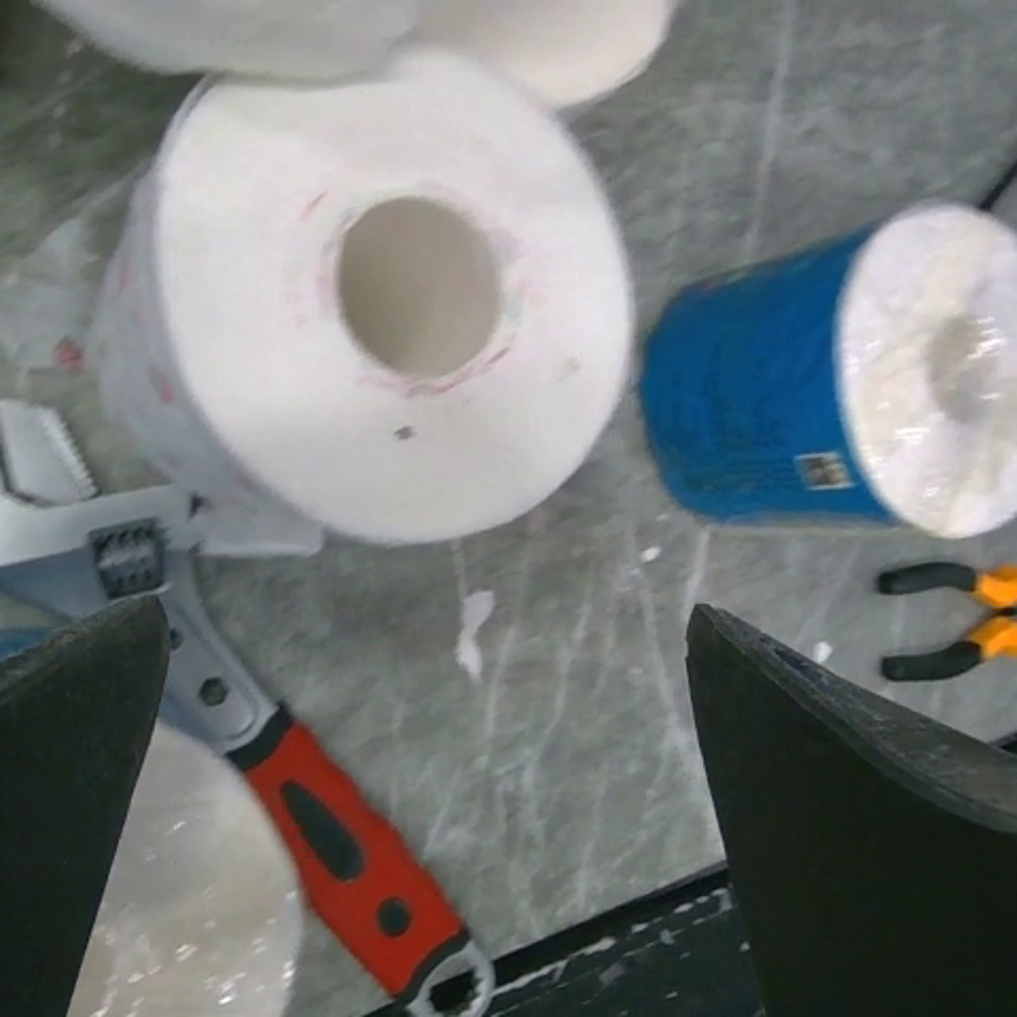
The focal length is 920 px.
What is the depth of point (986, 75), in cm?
46.5
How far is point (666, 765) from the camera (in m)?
0.37
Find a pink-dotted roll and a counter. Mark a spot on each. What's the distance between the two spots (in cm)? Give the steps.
Pink-dotted roll: pixel (380, 297), depth ~ 19.6 cm
Counter: pixel (583, 638), depth ~ 35.2 cm
Offset across the image ~ 11.4 cm
Depth offset = 35.2 - 19.6 = 15.6 cm
Distance = sqrt(offset across the image**2 + depth offset**2) = sqrt(11.4**2 + 15.6**2) = 19.3 cm
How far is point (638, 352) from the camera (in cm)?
36.4
